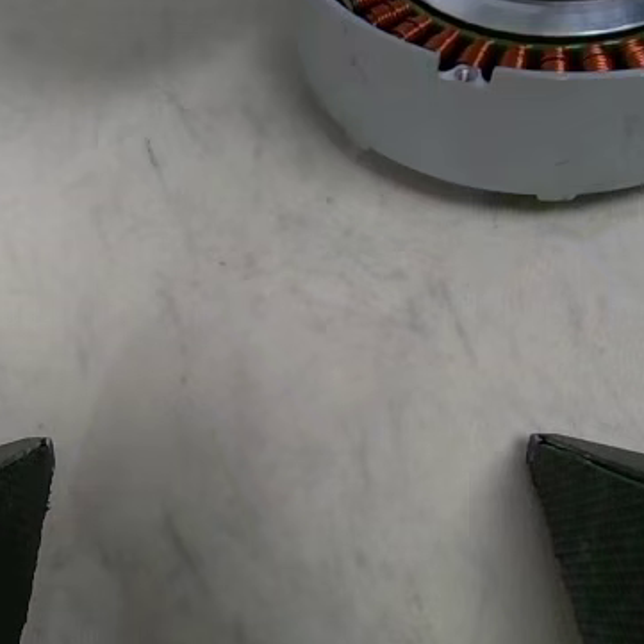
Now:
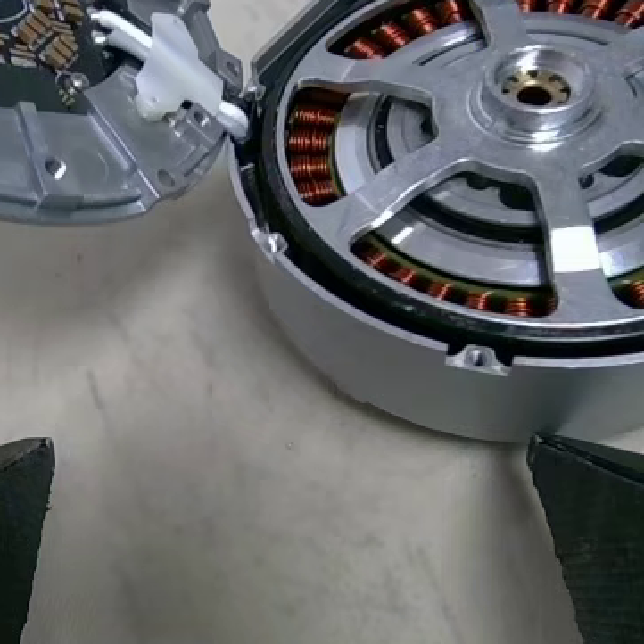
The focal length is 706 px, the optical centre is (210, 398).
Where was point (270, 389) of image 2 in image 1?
[313, 159]
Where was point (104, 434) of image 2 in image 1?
[157, 187]
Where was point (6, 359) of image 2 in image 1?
[67, 125]
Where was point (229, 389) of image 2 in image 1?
[275, 157]
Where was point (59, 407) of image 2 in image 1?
[117, 165]
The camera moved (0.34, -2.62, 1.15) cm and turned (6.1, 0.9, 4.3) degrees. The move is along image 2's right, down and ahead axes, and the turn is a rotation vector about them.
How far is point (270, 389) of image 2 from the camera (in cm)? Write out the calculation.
In image 1: (313, 159)
Lens distortion: small
With the camera's turn undone = (313, 159) rotated by (-6.1, -0.9, -4.3) degrees = (284, 234)
Shift in y = 234 - 389 = -155 px
Pixels from centre = 234 - 398 = -164 px
Depth = (focal length × move down - pixels from centre × move ahead) / shift = (706 × (-2.62) - (-164) × 1.15) / (-155) = (-1849.72 - (-188.6)) / (-155) = -1661.12 / (-155) = 10.7 cm
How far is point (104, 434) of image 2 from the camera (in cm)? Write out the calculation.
In image 1: (157, 187)
Lens distortion: small
With the camera's turn undone = (157, 187) rotated by (-6.1, -0.9, -4.3) degrees = (135, 271)
Shift in y = 271 - 434 = -163 px
Pixels from centre = 271 - 398 = -127 px
Depth = (focal length × move down - pixels from centre × move ahead) / shift = (706 × (-2.62) - (-127) × 1.15) / (-163) = (-1849.72 - (-146.05)) / (-163) = -1703.67 / (-163) = 10.5 cm
